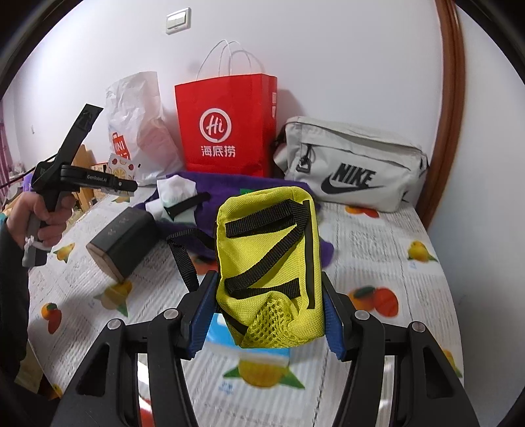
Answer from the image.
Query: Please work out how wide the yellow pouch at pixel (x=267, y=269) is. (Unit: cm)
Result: about 5.7 centimetres
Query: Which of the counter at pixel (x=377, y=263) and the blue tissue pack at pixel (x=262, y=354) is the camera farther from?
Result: the counter
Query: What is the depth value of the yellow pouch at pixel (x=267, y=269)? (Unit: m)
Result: about 0.111 metres
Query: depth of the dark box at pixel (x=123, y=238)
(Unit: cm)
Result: about 25.5 centimetres
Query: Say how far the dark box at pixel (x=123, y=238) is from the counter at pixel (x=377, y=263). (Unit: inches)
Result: about 16.3 inches
